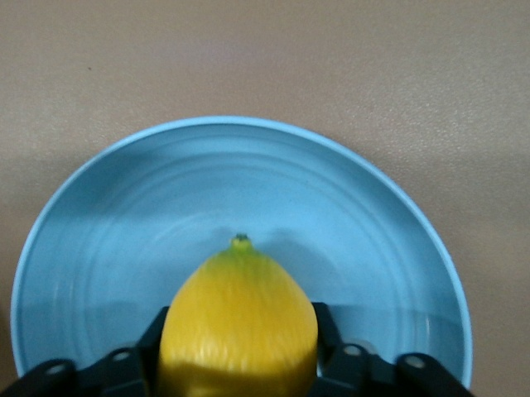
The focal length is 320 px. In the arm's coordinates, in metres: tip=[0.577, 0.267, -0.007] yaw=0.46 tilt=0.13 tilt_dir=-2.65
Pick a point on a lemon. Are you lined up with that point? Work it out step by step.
Lemon: pixel (240, 328)
Where the gripper would land: (245, 316)
Offset right in the image ≈ 0.010 m
Offset up in the image ≈ 0.027 m, ignoring height (the point only appears below the landing spot because of the viewpoint)
Image right, in the arm's axes = (cos(yaw), sin(yaw)) = (cos(0.46), sin(0.46)) = (0.896, 0.444)
Image up, in the arm's axes = (-sin(yaw), cos(yaw)) = (-0.444, 0.896)
Move = offset right * image right + offset up * image up = 0.010 * (0.896, 0.444) + 0.027 * (-0.444, 0.896) = (-0.003, 0.029) m
Goal = tip + move = (0.577, 0.267) + (-0.003, 0.029) = (0.574, 0.296) m
Distance to move = sqrt((-0.003)^2 + 0.029^2) = 0.029 m
Lined up (within 0.02 m)? 0.029 >= 0.02, so no
